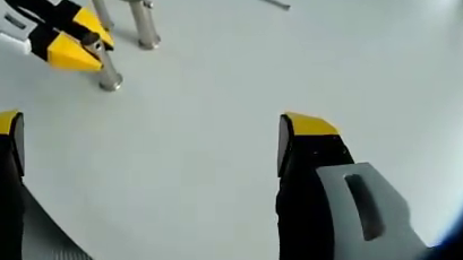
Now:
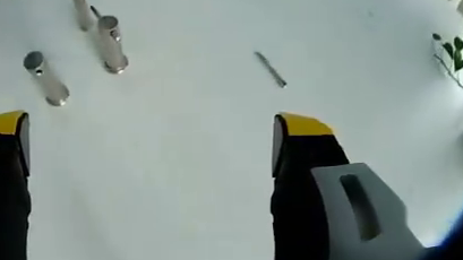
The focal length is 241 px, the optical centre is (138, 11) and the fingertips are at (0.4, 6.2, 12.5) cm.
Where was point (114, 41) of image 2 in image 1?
[147, 12]
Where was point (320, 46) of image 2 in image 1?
out of view
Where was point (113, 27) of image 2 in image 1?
out of view
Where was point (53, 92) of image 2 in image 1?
[108, 77]
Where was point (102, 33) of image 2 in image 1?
[134, 8]
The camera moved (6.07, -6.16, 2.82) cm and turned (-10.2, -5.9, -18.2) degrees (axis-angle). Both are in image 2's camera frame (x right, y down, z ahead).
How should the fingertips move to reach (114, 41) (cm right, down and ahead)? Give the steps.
Match in image 1: (147, 12)
Lens distortion: small
Without the rotation = (147, 12) rotated by (10.2, 5.9, 18.2) degrees = (178, -24)
Parallax in y = -24 - 41 = -65 px
Pixels from centre = -24 - 11 = -35 px
Depth = (focal length * move down - pixels from centre * move ahead) / parallax = (241 * (-6.16) - (-35) * 2.82) / (-65) = (-1484.56 - (-98.7)) / (-65) = -1385.86 / (-65) = 21.3 cm
Right of the camera = (x - centre x) * depth / focal length = (114 - 138) * 21.3 / 241 = -2.1 cm
Down from the camera = (y - centre y) * depth / focal length = (41 - 11) * 21.3 / 241 = 2.7 cm
From the fingertips = (right, down, depth) - fingertips = (-2.1, 2.7, 21.3) - (0.4, 6.2, 12.5) = (-2.5, -3.5, 8.8) cm
Between the fingers? no
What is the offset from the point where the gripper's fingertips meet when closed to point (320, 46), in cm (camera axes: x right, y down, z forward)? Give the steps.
Match in image 1: out of view, so can't triangulate
Depth ≈ 24.4 cm
Right of the camera ≈ 23.5 cm
Down from the camera ≈ 4.6 cm
From the fingertips = (right, down, depth) - fingertips = (23.5, 4.6, 24.4) - (0.4, 6.2, 12.5) = (23.1, -1.6, 11.9) cm
Between the fingers? no
